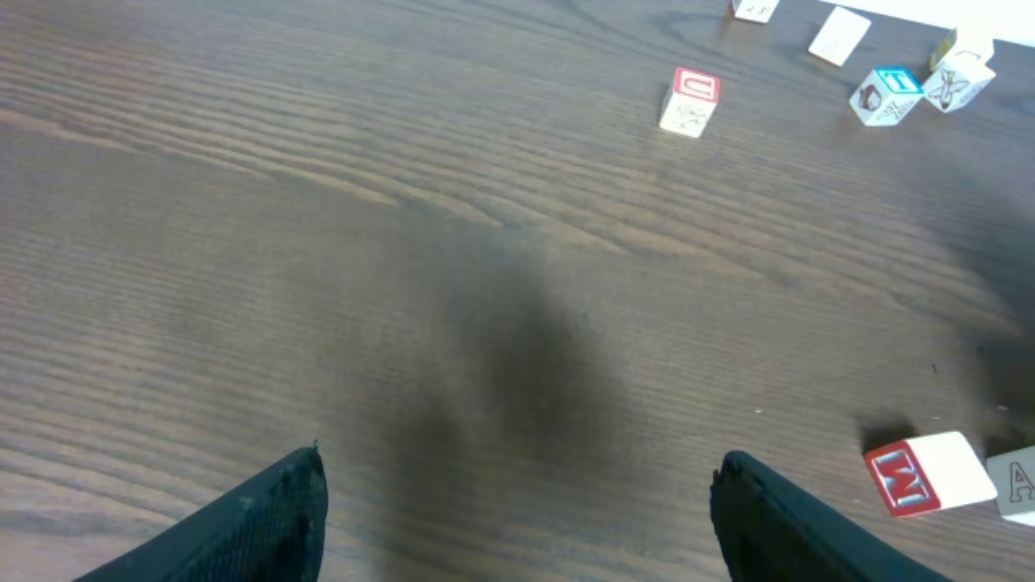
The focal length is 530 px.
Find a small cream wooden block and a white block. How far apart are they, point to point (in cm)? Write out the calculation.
Small cream wooden block: pixel (691, 102), depth ≈ 34.6 cm
White block: pixel (890, 94), depth ≈ 37.8 cm
Difference across the image ≈ 15.7 cm
Depth difference = 37.8 − 34.6 = 3.2 cm
Straight-line distance = √(difference across the image² + depth difference²) = √(15.7² + 3.2²) = 16.0 cm
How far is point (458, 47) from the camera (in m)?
0.39
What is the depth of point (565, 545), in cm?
22.0
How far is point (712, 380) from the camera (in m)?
0.27
